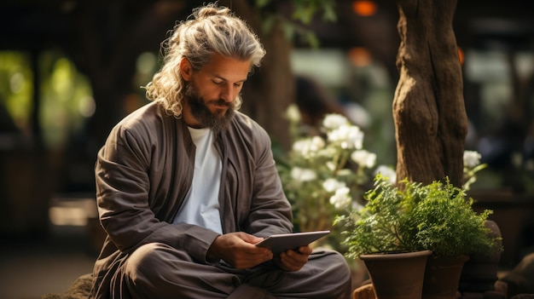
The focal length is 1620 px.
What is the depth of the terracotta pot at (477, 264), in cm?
723.8
